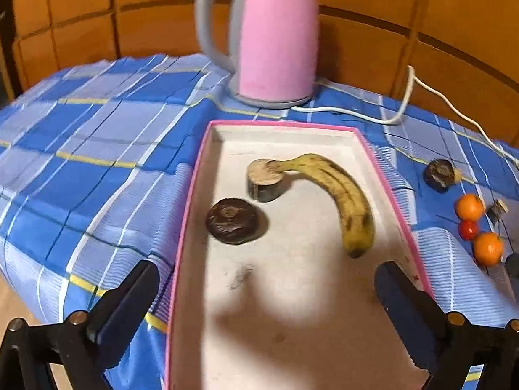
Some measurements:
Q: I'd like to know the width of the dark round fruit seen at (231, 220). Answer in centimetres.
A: ~4 centimetres.
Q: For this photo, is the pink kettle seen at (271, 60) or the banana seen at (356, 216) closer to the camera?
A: The banana.
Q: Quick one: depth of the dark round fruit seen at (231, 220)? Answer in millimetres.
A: ~202 millimetres.
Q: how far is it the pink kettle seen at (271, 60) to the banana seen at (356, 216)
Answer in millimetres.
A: ~248 millimetres.
